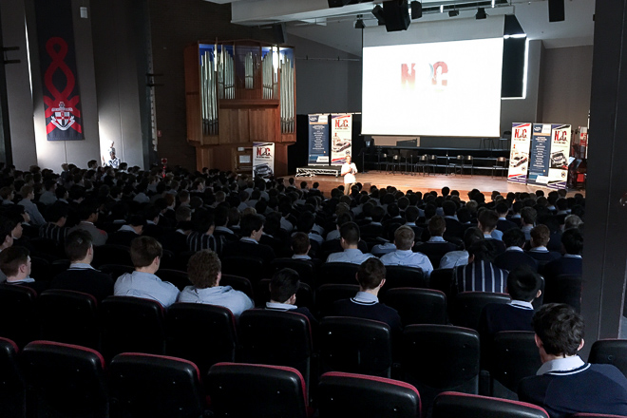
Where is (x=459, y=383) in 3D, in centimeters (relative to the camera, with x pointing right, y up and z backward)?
(84, -100, -309)

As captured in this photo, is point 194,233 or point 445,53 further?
point 445,53

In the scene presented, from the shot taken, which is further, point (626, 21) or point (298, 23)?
point (298, 23)

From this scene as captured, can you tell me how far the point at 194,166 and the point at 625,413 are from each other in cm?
1560

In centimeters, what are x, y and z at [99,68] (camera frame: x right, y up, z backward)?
(-632, 413, -1589)

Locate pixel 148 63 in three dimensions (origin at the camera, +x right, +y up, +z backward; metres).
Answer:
(-4.65, 4.12, -15.21)

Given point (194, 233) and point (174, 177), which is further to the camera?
point (174, 177)

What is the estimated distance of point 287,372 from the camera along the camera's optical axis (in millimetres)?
2285

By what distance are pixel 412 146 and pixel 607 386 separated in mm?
18194

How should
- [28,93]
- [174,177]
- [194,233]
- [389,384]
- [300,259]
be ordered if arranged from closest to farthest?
[389,384], [300,259], [194,233], [174,177], [28,93]

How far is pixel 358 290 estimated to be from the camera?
3.89 metres

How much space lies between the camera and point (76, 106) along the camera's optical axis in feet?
48.9

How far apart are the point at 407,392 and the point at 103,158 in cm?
1542

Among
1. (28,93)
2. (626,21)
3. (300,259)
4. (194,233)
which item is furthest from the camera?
(28,93)

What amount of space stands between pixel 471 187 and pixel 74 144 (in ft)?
35.9

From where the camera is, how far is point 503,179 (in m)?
16.3

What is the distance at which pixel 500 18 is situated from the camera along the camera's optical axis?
14758mm

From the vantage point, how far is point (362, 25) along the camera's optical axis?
49.9ft

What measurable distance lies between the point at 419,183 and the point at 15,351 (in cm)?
1344

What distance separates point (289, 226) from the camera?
696 cm

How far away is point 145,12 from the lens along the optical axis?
14914mm

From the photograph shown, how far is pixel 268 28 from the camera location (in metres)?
18.0

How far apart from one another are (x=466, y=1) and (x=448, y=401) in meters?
13.4
